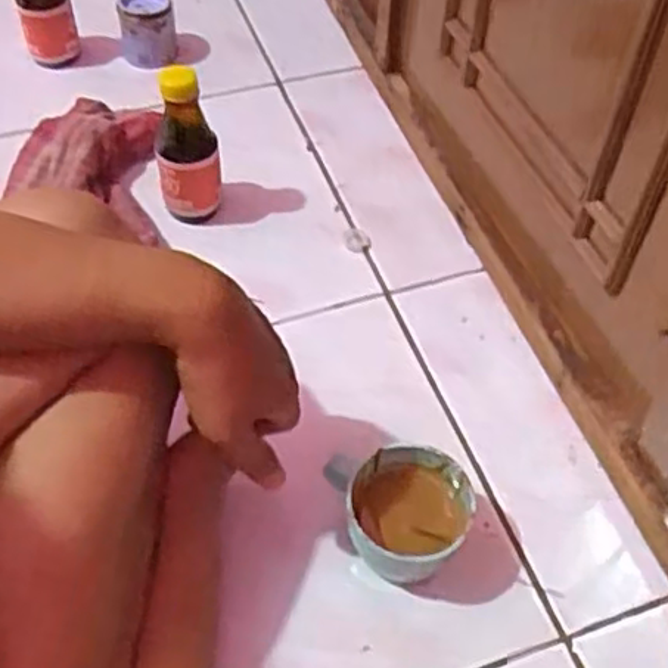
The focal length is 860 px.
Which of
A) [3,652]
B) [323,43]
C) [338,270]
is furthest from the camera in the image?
[323,43]

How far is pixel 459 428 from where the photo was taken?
665mm

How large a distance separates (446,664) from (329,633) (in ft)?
0.246

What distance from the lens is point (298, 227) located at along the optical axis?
79.0cm

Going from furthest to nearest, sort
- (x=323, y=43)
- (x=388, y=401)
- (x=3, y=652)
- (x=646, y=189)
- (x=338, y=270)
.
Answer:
(x=323, y=43) > (x=338, y=270) > (x=388, y=401) > (x=646, y=189) > (x=3, y=652)

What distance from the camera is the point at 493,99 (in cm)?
71.3

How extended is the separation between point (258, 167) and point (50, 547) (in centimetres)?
48.8

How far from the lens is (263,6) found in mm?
1091

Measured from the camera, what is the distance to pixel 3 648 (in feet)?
1.389

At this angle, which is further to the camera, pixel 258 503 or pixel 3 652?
pixel 258 503

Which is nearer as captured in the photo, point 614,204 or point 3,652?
point 3,652

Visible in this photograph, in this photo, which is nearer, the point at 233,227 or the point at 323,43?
the point at 233,227

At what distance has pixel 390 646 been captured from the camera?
21.79 inches

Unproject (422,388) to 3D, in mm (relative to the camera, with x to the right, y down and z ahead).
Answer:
(70, 43, 685)

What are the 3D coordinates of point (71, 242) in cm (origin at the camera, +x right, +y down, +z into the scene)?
(-13.5, -4.7, 44.5)

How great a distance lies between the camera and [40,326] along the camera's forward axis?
0.443 m

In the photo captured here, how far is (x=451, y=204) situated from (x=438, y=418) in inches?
8.63

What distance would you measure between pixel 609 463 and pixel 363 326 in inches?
8.65

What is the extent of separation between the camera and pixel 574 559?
0.592 m

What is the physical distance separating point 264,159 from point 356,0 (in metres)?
0.291

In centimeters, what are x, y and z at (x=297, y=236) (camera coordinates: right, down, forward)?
(-3.3, -8.9, 78.3)

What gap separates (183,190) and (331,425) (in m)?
0.274

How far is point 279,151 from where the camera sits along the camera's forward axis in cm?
85.0
